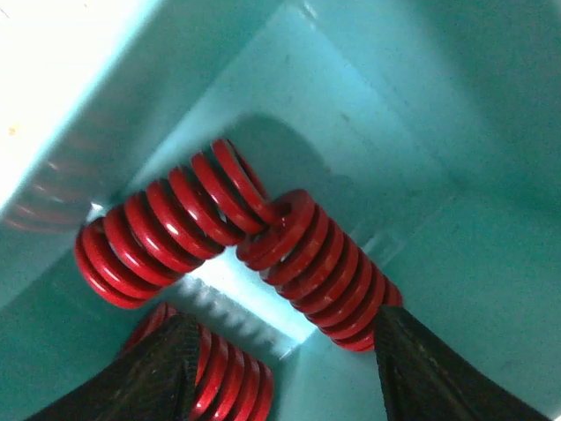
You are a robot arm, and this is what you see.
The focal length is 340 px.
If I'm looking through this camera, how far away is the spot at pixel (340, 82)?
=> 11.2 centimetres
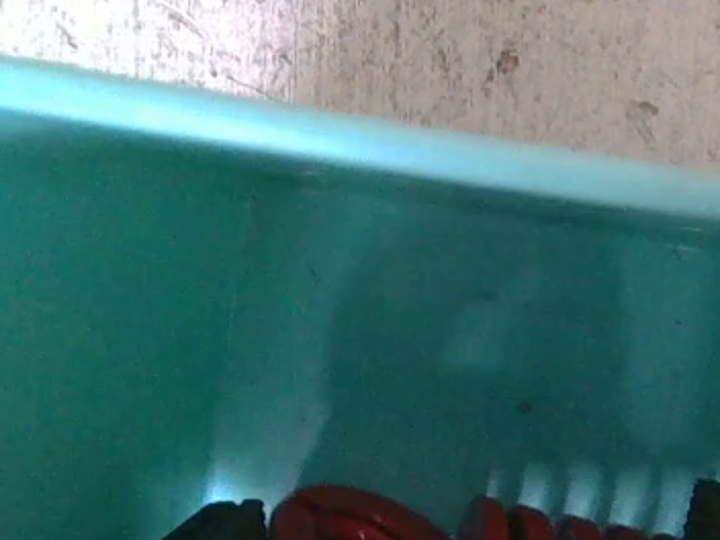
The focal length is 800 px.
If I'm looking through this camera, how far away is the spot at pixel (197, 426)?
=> 11.8 centimetres
